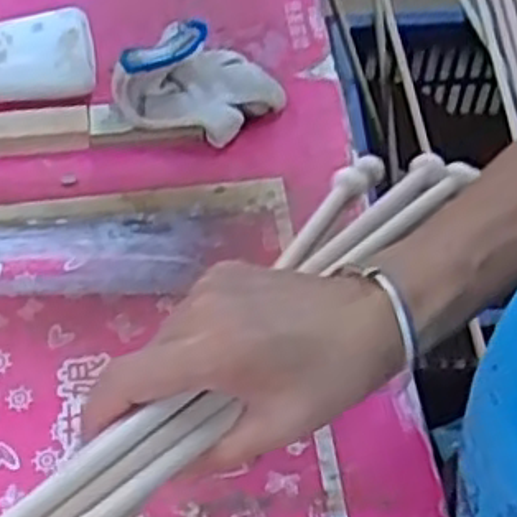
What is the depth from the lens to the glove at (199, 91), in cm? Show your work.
Edge pixels: (111, 95), (286, 96)
True span across the line of sight: about 12.4 cm
Span in the image = sqrt((286 - 111)^2 + (96 - 95)^2) = 175 px
Focal length: about 950 px
Distance = focal length * true span / span in the image = 950 * 12.4 / 175 = 67.3 cm
